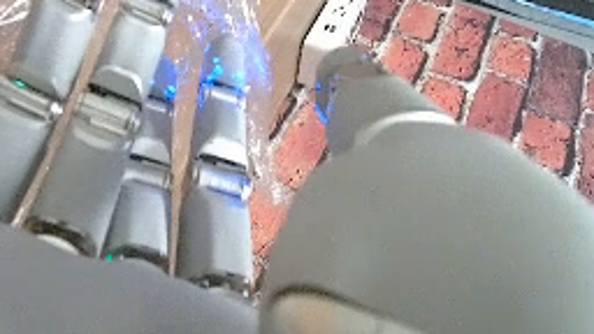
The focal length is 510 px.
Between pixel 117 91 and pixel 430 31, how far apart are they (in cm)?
81.2

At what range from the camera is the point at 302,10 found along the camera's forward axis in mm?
640

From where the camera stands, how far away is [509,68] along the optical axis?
841mm

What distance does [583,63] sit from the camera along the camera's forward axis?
0.874 metres

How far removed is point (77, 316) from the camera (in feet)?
0.215

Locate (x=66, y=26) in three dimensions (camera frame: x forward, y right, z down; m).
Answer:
(0.110, -0.054, -0.030)

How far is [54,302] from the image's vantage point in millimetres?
66

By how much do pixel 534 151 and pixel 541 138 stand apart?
0.029m

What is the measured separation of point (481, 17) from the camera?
2.981ft

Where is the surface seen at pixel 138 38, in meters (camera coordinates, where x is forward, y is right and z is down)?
(0.122, -0.040, -0.030)

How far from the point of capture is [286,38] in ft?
2.005

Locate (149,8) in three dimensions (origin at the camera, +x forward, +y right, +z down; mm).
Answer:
(124, -37, -37)

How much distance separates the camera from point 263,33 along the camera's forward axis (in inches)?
20.65

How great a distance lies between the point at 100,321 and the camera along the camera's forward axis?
0.066 metres
